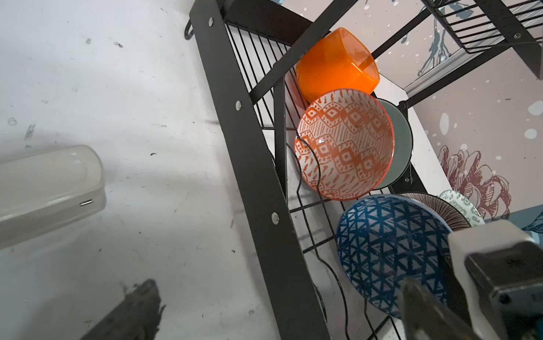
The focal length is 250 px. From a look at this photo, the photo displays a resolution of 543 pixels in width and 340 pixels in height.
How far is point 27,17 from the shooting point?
0.19 m

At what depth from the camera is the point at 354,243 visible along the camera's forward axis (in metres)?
0.28

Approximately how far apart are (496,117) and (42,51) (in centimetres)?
91.9

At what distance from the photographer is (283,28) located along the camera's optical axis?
35.8 cm

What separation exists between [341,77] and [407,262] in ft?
0.70

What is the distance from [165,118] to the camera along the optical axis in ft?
0.77

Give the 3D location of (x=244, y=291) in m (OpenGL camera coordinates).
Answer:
(-0.022, -0.093, -0.218)

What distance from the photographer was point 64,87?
0.19 metres

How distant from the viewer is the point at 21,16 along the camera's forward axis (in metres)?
0.19

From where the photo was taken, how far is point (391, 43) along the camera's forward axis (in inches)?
14.45

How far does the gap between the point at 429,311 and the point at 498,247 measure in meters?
0.07

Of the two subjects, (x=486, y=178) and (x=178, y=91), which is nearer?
(x=178, y=91)

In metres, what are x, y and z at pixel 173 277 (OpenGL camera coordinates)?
(-0.071, -0.072, -0.190)

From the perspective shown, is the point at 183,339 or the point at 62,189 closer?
the point at 62,189

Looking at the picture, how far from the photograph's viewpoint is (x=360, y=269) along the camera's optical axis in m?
0.27

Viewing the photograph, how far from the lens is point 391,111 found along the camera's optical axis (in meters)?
0.30

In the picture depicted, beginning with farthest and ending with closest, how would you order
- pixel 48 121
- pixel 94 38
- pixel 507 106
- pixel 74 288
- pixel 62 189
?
pixel 507 106
pixel 94 38
pixel 48 121
pixel 74 288
pixel 62 189

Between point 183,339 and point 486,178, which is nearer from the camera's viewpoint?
point 183,339

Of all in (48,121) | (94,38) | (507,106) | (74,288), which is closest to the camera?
(74,288)

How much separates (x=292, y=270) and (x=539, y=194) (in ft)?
2.42

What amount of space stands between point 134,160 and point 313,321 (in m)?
0.17

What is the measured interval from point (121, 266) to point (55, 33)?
7.32 inches

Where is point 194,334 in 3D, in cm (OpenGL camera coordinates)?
(-5.3, -10.6, -18.5)
